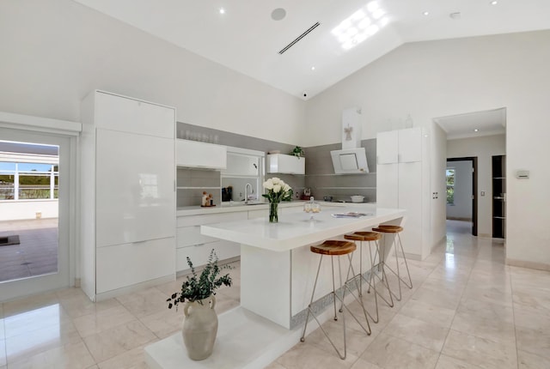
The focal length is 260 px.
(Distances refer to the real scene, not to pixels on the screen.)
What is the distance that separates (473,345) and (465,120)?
14.2 feet

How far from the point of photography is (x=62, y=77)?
118 inches

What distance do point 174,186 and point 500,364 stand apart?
3500 mm

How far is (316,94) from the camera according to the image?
6383 mm

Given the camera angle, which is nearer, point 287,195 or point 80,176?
point 287,195

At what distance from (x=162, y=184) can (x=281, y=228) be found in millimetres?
1956

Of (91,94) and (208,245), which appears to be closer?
(91,94)

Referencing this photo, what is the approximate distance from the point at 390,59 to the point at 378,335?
5.11 m

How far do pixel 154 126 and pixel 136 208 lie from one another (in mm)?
1008

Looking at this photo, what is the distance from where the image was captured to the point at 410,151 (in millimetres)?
4500

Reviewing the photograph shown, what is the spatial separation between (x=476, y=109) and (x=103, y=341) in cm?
584

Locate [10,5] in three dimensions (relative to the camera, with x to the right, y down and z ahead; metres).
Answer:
(-2.67, -1.81, 2.65)

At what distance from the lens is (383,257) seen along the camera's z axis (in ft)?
11.8

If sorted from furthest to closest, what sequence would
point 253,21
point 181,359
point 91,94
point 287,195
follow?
1. point 253,21
2. point 91,94
3. point 287,195
4. point 181,359

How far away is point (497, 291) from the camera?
3094 millimetres

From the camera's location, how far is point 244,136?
5.14 metres

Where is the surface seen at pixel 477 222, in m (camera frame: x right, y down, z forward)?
(4.95, 0.94, 6.42)

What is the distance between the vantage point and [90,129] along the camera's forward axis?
2.85 meters

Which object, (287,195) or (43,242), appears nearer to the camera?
(287,195)

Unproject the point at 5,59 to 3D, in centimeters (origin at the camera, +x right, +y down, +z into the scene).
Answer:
(-273, -127, 266)

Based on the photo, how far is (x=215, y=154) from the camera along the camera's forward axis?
4234 mm

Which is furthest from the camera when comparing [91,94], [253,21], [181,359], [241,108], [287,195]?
[241,108]

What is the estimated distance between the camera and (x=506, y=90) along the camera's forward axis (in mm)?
4141
